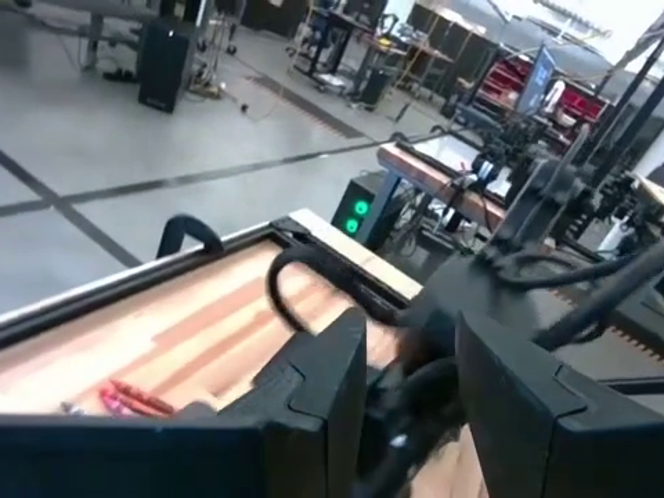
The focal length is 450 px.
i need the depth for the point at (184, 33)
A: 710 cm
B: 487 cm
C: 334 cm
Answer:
C
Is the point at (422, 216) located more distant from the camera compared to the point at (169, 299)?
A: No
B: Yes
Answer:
B
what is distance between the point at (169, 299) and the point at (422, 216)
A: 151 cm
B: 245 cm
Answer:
B
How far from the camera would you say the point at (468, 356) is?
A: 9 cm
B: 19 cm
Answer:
A
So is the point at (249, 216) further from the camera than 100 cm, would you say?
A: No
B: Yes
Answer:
B
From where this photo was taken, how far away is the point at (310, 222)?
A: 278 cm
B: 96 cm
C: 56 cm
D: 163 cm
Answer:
B
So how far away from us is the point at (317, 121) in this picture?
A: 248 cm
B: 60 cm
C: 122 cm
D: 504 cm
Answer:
D
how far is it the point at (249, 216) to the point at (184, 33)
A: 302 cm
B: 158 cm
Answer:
B
